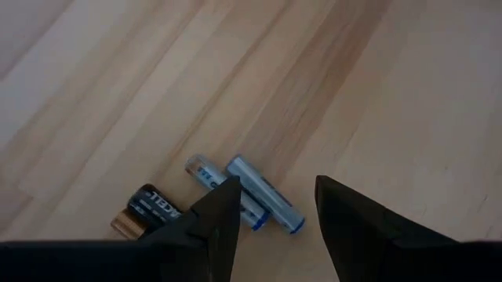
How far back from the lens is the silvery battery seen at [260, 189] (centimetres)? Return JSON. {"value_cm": 11.4}
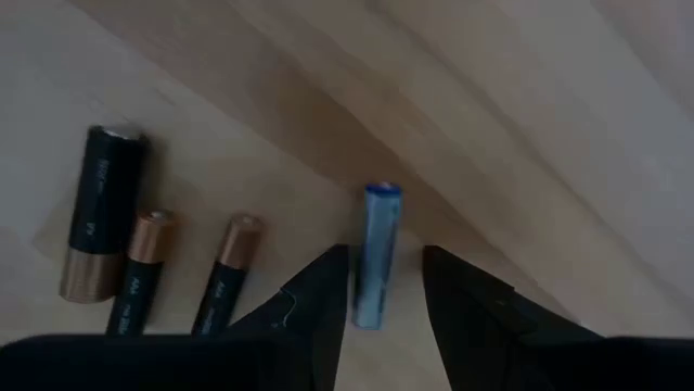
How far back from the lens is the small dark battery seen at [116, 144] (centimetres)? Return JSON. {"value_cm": 8.7}
